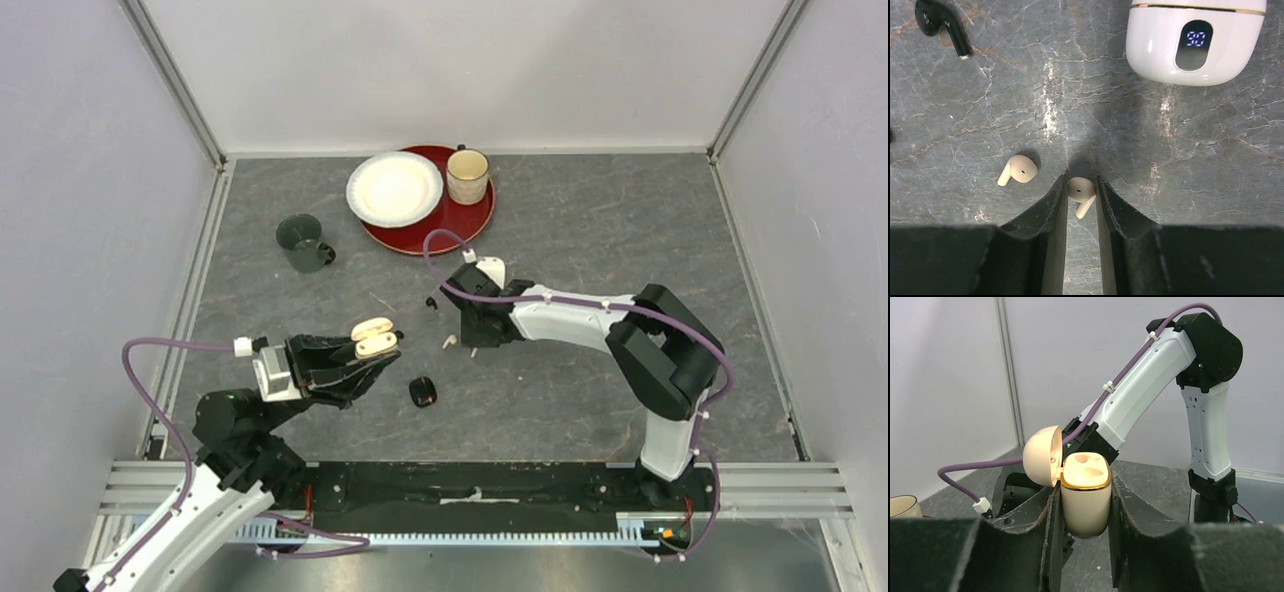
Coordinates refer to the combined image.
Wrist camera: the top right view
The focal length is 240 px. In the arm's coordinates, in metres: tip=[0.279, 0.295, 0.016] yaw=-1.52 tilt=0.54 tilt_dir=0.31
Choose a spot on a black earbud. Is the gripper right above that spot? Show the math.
Black earbud: pixel (942, 23)
Where the gripper would land: (1082, 181)
Error right in the image ≈ -0.072 m
Error up in the image ≈ 0.090 m
Image right, in the arm's axes = (cos(yaw), sin(yaw)) = (cos(-1.52), sin(-1.52)) = (0.051, -0.999)
Image up, in the arm's axes = (-sin(yaw), cos(yaw)) = (0.999, 0.051)
Move = error right × image right + error up × image up = -0.072 × (0.051, -0.999) + 0.090 × (0.999, 0.051) = (0.086, 0.077) m
Target = tip + move = (0.279, 0.295) + (0.086, 0.077) = (0.365, 0.372) m
Length of the move = √(0.086² + 0.077²) = 0.115 m
Lined up (within 0.02 m)? 0.115 ≥ 0.02, so no
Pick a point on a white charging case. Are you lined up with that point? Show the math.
White charging case: pixel (1196, 40)
Where the gripper would land: (1082, 181)
Error right in the image ≈ 0.050 m
Error up in the image ≈ 0.079 m
Image right, in the arm's axes = (cos(yaw), sin(yaw)) = (cos(-1.52), sin(-1.52)) = (0.051, -0.999)
Image up, in the arm's axes = (-sin(yaw), cos(yaw)) = (0.999, 0.051)
Move = error right × image right + error up × image up = 0.050 × (0.051, -0.999) + 0.079 × (0.999, 0.051) = (0.081, -0.046) m
Target = tip + move = (0.279, 0.295) + (0.081, -0.046) = (0.360, 0.249) m
Length of the move = √(0.081² + (-0.046)²) = 0.093 m
Lined up (within 0.02 m)? 0.093 ≥ 0.02, so no
